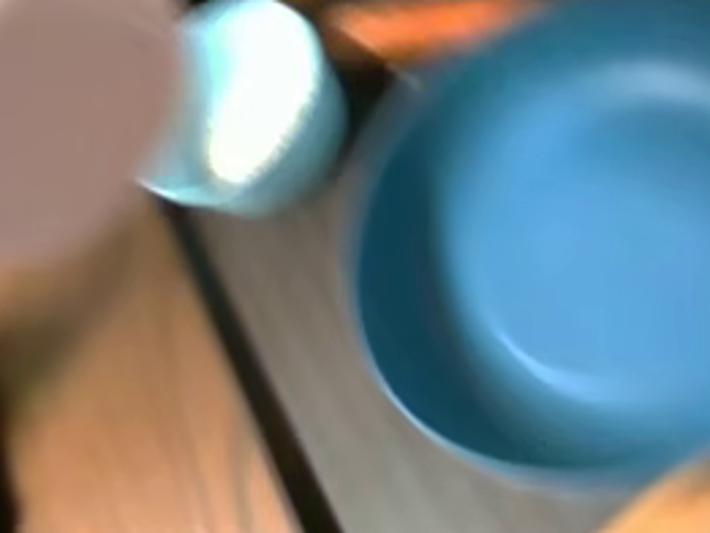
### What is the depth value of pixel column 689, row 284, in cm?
~34.0 cm

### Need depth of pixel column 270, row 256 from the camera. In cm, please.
~46.4 cm

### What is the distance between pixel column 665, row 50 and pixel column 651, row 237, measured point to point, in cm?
~7.6 cm

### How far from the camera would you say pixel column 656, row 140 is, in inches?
~14.5 in

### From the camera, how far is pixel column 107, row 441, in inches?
~19.0 in

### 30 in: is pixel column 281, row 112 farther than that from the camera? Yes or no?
No

